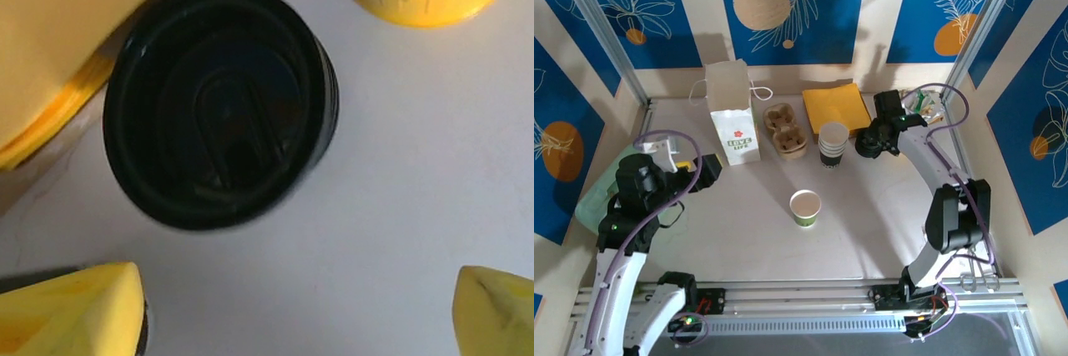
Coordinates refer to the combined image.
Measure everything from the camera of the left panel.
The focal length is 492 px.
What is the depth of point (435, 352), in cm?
22.7
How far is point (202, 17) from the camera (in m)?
0.189
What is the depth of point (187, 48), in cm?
20.0
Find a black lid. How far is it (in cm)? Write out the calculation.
Pixel: (220, 105)
Edge pixels: (127, 196), (299, 17)
Span in pixels = √((299 - 127)² + (196 - 17)²) = 248 px
True span ≈ 8.9 cm
Depth = focal length · true span / span in pixels = 492 · 8.9 / 248 = 17.7 cm
